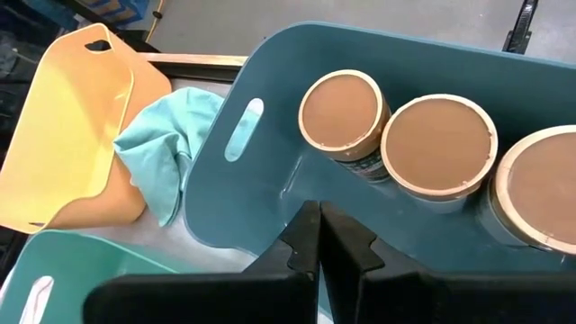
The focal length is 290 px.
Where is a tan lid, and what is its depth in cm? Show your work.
Position in the image: (438, 148)
Endpoints: (392, 115), (485, 175)
Size in pixels = √((485 − 392)² + (175 − 115)²) = 111 px
Actual size ≈ 5.8 cm
Depth = focal length × actual size / size in pixels = 290 × 5.8 / 111 = 15.2 cm
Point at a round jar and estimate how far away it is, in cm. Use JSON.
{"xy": [526, 216], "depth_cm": 13.5}
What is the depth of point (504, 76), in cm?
15.6
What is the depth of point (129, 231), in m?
0.438
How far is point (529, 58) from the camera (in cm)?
14.4
